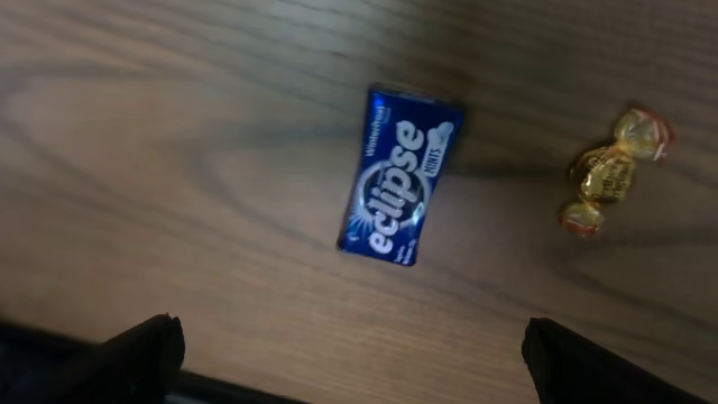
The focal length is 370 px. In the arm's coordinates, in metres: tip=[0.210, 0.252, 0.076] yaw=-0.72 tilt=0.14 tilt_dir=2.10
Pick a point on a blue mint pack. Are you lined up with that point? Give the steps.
Blue mint pack: at (412, 124)
Going straight down, the gripper lands at: (383, 197)
Error right in the image ≈ 0.010 m
Error up in the image ≈ 0.035 m
Image right, in the arm's axes = (cos(yaw), sin(yaw)) = (cos(-0.72), sin(-0.72)) = (0.752, -0.659)
Image up, in the arm's axes = (-sin(yaw), cos(yaw)) = (0.659, 0.752)
Move = error right × image right + error up × image up = 0.010 × (0.752, -0.659) + 0.035 × (0.659, 0.752) = (0.031, 0.020) m
Target = tip + move = (0.210, 0.252) + (0.031, 0.020) = (0.241, 0.272) m
Distance to move = √(0.031² + 0.020²) = 0.037 m
Lined up (within 0.02 m)? 0.037 ≥ 0.02, so no
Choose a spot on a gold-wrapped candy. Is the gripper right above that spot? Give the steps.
Gold-wrapped candy: at (601, 172)
Going straight down, the gripper lands at: (383, 197)
Error right in the image ≈ 0.093 m
Error up in the image ≈ 0.017 m
Image right, in the arm's axes = (cos(yaw), sin(yaw)) = (cos(-0.72), sin(-0.72)) = (0.752, -0.659)
Image up, in the arm's axes = (-sin(yaw), cos(yaw)) = (0.659, 0.752)
Move = error right × image right + error up × image up = 0.093 × (0.752, -0.659) + 0.017 × (0.659, 0.752) = (0.081, -0.049) m
Target = tip + move = (0.210, 0.252) + (0.081, -0.049) = (0.291, 0.203) m
Distance to move = √(0.081² + (-0.049)²) = 0.095 m
Lined up (within 0.02 m)? 0.095 ≥ 0.02, so no
